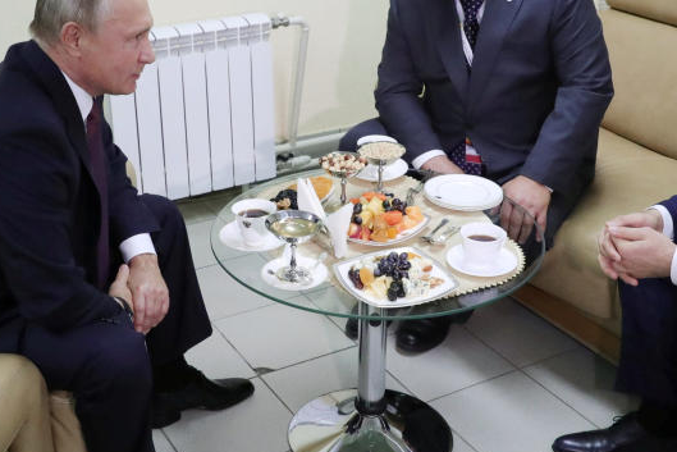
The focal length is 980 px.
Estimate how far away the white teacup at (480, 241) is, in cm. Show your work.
Opposite edges: (461, 239), (506, 239)
Actual span: about 9.4 cm
Apparent span = 506 - 461 = 45 px
Distance from the camera = focal length * actual span / apparent span = 980 * 9.4 / 45 = 204.7 cm
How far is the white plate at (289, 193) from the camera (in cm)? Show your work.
Opposite edges: (269, 198), (333, 186)
Actual span: about 15.8 cm
Apparent span = sqrt((333 - 269)^2 + (198 - 186)^2) = 65 px
Distance from the camera = focal length * actual span / apparent span = 980 * 15.8 / 65 = 238.2 cm
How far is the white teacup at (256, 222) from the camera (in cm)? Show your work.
Opposite edges: (253, 198), (253, 246)
Actual span: about 10.7 cm
Apparent span = 246 - 198 = 48 px
Distance from the camera = focal length * actual span / apparent span = 980 * 10.7 / 48 = 218.5 cm
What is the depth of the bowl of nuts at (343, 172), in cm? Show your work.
Opposite edges: (323, 156), (347, 202)
Actual span: about 12.4 cm
Apparent span = sqrt((347 - 323)^2 + (202 - 156)^2) = 52 px
Distance from the camera = focal length * actual span / apparent span = 980 * 12.4 / 52 = 233.7 cm
